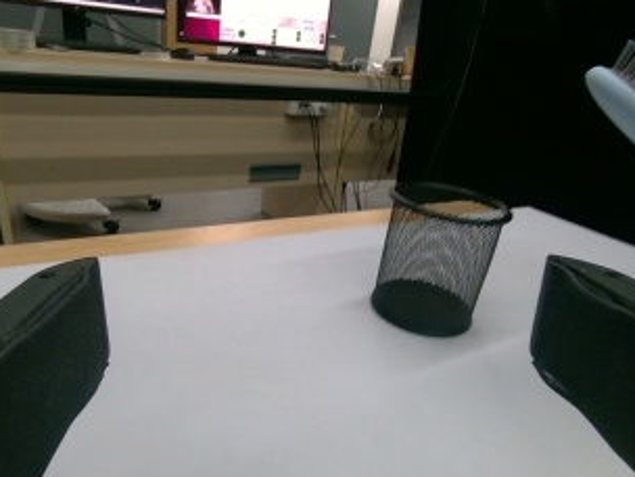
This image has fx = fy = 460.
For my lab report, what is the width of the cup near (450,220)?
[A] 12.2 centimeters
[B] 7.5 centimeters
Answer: [B] 7.5 centimeters
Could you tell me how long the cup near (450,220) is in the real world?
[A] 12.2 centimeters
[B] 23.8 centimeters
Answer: [A] 12.2 centimeters
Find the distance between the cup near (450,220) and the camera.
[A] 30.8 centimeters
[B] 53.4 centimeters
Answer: [A] 30.8 centimeters
